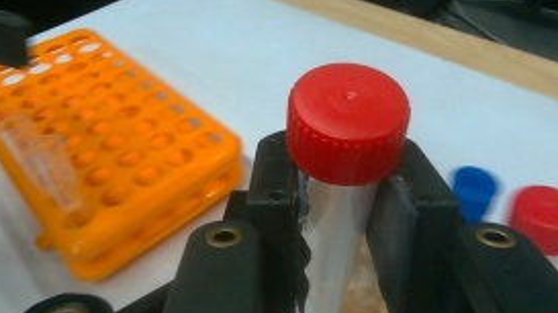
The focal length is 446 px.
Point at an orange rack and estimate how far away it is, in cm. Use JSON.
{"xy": [111, 169], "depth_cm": 27.6}
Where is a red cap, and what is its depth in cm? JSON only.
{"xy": [348, 117], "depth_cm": 7.4}
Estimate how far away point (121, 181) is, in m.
0.267
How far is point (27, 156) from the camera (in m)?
0.222
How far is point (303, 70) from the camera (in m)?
0.433
